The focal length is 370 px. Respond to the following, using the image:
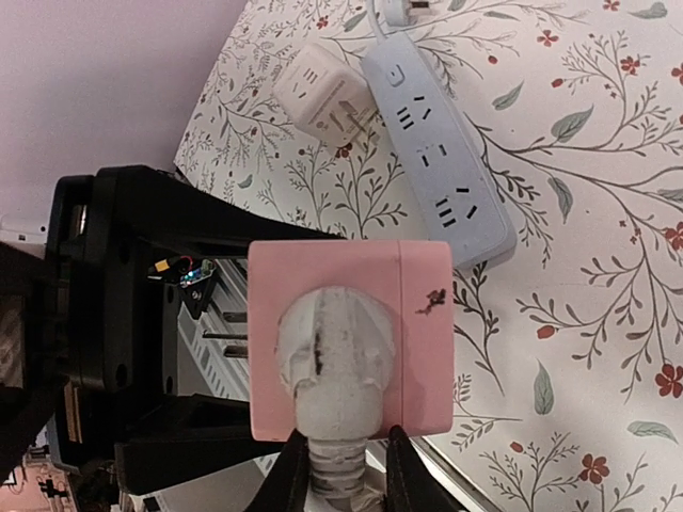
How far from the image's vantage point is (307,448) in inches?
3.19

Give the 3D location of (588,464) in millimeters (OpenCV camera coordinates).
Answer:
(135, 115, 145)

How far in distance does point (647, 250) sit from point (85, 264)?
0.789 ft

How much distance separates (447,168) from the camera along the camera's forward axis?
19.7 cm

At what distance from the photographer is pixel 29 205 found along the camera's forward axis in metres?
0.47

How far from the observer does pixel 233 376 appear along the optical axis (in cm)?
35.3

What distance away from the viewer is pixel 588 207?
16.6 centimetres

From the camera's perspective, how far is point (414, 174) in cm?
21.1

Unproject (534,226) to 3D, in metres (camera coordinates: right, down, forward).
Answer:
(0.108, -0.016, 0.186)

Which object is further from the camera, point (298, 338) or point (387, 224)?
point (387, 224)

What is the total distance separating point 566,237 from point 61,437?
0.795 ft

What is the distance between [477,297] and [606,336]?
0.08 m

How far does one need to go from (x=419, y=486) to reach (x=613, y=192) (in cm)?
18.0

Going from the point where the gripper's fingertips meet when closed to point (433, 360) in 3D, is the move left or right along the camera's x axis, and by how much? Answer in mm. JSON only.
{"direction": "right", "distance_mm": 25}

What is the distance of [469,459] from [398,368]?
0.480 ft

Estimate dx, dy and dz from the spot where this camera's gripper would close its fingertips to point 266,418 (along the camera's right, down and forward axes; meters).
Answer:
(-0.023, -0.006, 0.001)

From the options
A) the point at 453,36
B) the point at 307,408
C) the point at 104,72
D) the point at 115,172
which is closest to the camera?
the point at 307,408

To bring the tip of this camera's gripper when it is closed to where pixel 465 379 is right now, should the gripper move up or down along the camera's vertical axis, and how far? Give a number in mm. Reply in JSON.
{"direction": "down", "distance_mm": 23}

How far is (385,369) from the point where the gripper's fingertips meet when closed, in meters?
0.03

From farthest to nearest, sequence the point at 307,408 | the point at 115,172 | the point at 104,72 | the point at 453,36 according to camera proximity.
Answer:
the point at 104,72
the point at 453,36
the point at 115,172
the point at 307,408

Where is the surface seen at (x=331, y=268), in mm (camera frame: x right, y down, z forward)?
(-3, 4, 100)

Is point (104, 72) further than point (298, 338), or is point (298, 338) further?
point (104, 72)

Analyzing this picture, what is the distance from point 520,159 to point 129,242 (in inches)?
8.02

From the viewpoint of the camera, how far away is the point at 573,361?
6.41 inches

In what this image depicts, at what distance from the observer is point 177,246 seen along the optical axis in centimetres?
11.7

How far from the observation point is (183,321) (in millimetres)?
441
